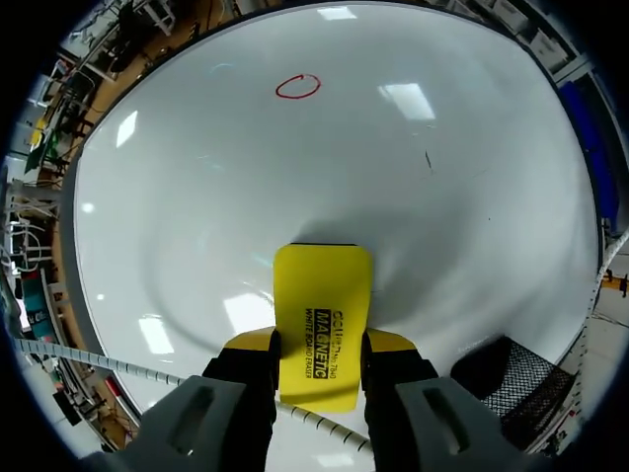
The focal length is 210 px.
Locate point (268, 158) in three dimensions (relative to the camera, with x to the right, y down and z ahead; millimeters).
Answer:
(-31, -52, 130)

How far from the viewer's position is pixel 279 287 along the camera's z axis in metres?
0.10

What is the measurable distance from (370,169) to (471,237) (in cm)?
8.8

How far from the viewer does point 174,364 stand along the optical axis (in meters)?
0.14

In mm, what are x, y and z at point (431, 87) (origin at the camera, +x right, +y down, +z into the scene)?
(97, -126, 121)

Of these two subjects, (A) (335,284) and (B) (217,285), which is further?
(B) (217,285)

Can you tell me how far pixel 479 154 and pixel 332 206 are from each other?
0.13 metres

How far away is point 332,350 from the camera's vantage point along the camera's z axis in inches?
3.56

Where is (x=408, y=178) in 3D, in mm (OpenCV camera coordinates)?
(61, -38, 123)

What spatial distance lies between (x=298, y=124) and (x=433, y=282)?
14.1 centimetres

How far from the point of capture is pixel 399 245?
0.404ft

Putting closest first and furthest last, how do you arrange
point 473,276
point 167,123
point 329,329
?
point 329,329 → point 473,276 → point 167,123

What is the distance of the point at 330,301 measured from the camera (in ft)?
0.30

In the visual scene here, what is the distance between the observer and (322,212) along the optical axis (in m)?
0.13

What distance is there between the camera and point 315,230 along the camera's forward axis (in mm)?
127

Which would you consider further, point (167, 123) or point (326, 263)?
point (167, 123)

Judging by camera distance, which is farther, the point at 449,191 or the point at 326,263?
the point at 449,191

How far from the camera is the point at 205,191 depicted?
0.13m

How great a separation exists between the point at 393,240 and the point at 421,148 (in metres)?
0.07

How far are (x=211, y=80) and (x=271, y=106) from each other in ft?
0.27

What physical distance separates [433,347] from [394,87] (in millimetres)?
201

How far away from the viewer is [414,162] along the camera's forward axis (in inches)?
4.83

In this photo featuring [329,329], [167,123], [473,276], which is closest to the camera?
[329,329]
